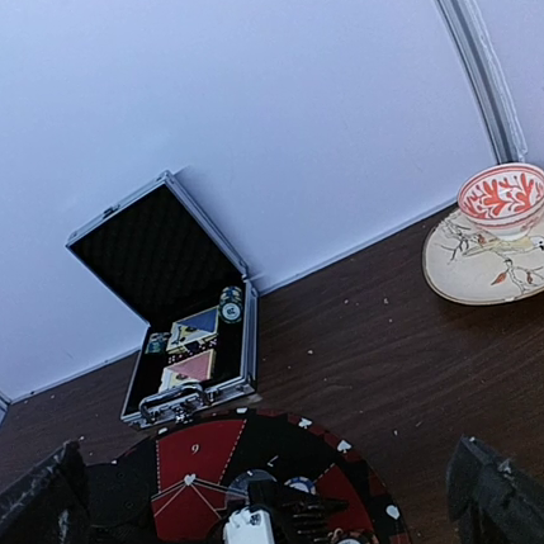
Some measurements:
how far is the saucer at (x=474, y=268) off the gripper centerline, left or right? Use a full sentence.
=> For the fingers to line up with the saucer, the hand should shift 24.2 centimetres to the right.
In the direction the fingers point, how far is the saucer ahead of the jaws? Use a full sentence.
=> The remaining forward travel before the fingers are even with the saucer is 35.0 centimetres.
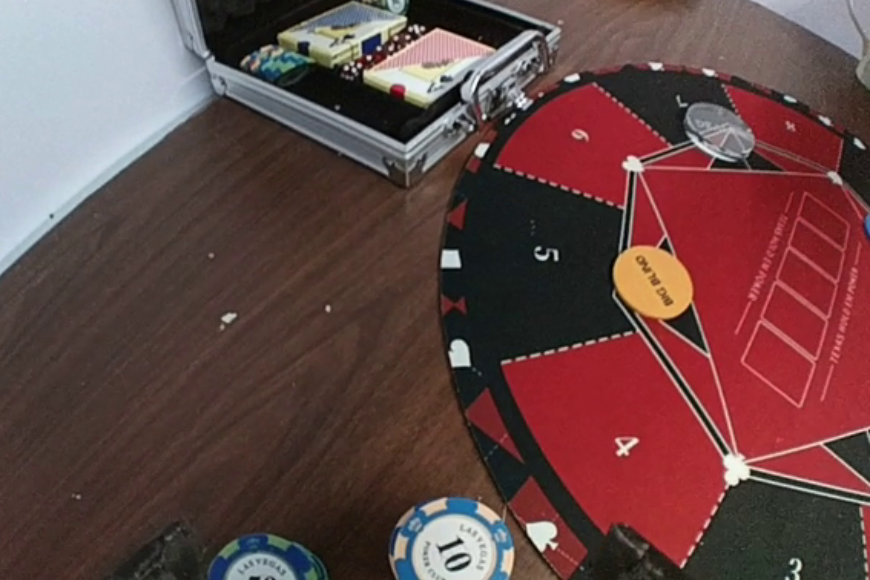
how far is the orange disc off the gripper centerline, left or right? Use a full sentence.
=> For the fingers to line up with the orange disc, the hand should shift 14.1 centimetres to the right.
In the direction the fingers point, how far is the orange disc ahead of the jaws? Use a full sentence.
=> The remaining forward travel before the fingers are even with the orange disc is 18.0 centimetres.
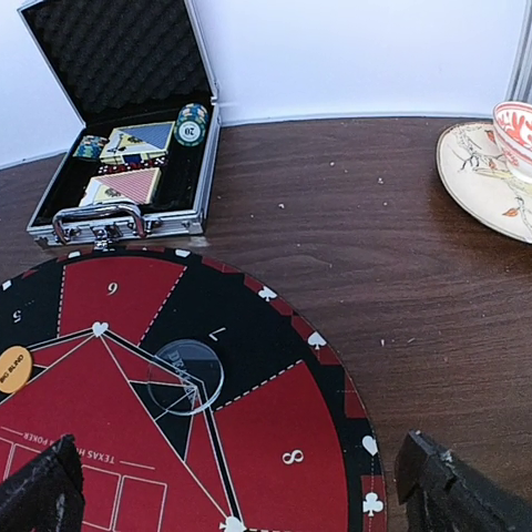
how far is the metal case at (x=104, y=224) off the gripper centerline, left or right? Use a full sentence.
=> For the fingers to line up with the metal case at (x=104, y=224), the hand should shift 13.7 centimetres to the left.
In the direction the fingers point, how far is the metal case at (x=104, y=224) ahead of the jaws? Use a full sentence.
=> The remaining forward travel before the fingers are even with the metal case at (x=104, y=224) is 28.8 centimetres.
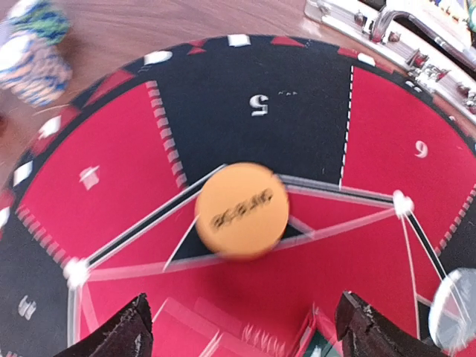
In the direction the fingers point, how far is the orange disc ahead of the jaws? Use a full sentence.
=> The remaining forward travel before the fingers are even with the orange disc is 5.2 centimetres.
